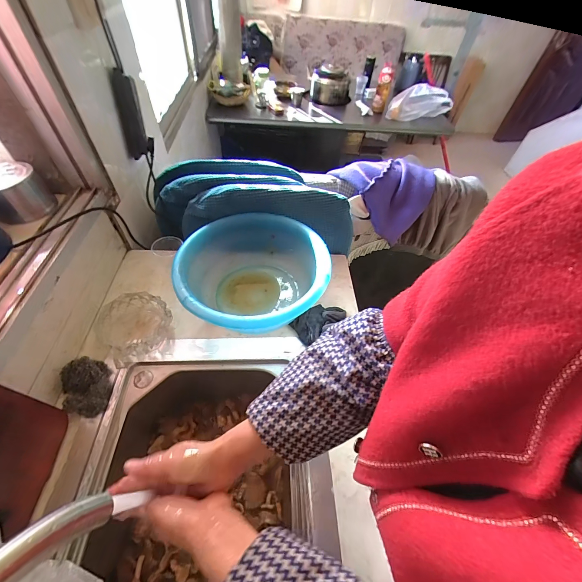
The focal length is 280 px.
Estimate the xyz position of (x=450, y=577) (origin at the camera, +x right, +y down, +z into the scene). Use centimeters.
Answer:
(10.1, 18.2, 17.9)

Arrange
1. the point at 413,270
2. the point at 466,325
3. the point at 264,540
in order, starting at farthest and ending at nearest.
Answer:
the point at 413,270
the point at 264,540
the point at 466,325

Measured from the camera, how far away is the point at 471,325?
204 millimetres

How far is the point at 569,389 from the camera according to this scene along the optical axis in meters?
0.16

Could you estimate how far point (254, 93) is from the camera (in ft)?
6.40

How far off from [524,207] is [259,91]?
7.390 ft

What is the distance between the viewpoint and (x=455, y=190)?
828mm

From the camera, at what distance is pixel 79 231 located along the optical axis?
22.21 inches

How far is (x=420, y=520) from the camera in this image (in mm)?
210

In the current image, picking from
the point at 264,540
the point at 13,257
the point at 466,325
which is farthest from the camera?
the point at 13,257

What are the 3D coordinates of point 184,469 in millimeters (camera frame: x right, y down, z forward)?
(-117, 196, 309)

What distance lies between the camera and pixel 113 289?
0.63 metres

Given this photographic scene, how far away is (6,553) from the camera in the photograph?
6.38 inches

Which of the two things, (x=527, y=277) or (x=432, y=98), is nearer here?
(x=527, y=277)

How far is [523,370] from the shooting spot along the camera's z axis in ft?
0.57

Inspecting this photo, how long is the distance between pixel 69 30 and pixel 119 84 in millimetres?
114

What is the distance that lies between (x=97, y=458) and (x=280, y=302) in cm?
42.7

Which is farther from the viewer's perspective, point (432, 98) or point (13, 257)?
point (432, 98)

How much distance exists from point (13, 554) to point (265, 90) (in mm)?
2371

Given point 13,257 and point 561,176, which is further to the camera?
point 13,257

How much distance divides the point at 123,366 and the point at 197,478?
327 mm

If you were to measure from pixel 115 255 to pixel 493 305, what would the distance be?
757mm

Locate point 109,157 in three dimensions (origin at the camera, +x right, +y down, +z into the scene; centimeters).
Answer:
(-48.4, -35.5, 74.9)
